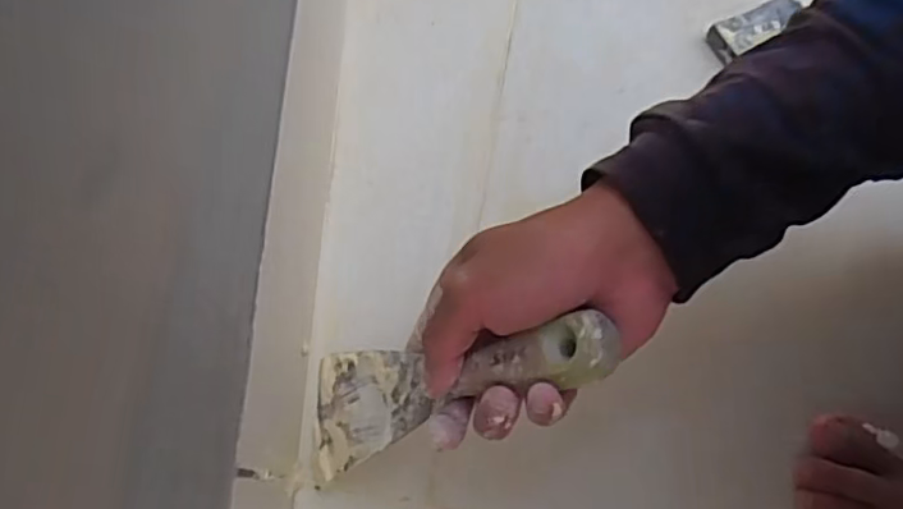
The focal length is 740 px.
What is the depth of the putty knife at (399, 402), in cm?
36.4
